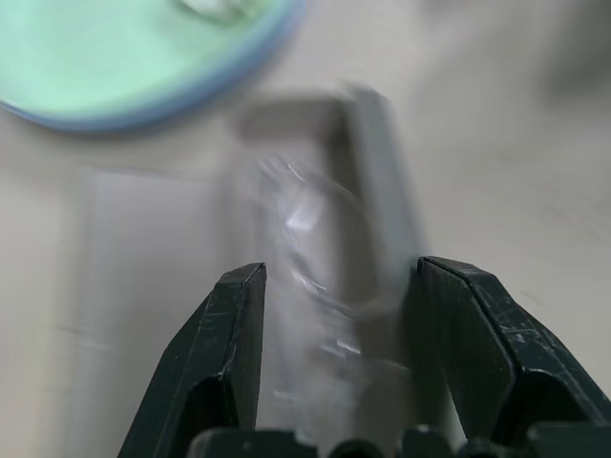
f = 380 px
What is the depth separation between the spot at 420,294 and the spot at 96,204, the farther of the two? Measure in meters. 0.04 metres
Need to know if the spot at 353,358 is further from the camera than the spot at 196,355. yes
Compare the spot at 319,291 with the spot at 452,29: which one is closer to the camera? the spot at 319,291
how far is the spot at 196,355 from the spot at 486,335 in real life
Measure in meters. 0.05 metres
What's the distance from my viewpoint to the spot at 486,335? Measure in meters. 0.07 metres
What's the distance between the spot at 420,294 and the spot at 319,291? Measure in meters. 0.03 metres
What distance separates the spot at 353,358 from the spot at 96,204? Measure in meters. 0.12 metres
